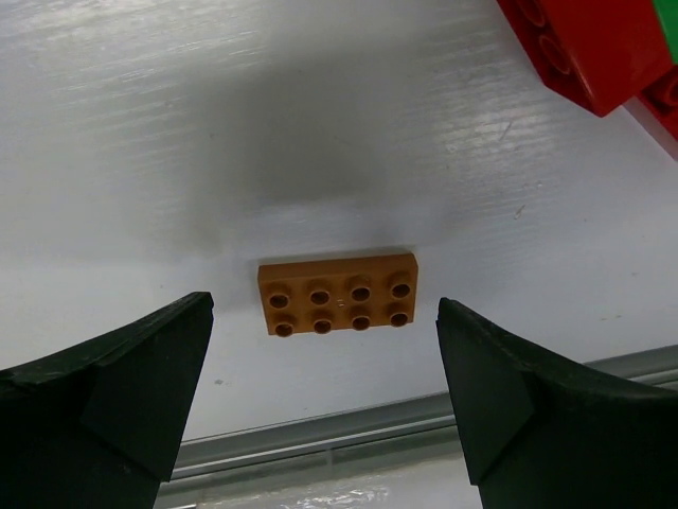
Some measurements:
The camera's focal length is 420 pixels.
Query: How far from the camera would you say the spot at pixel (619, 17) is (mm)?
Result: 96
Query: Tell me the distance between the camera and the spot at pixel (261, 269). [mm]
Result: 166
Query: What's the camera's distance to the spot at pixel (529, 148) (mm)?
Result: 147
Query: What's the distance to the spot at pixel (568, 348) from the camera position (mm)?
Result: 216
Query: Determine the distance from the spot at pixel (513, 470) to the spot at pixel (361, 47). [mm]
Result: 116
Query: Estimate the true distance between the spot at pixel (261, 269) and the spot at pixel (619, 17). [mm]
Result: 134
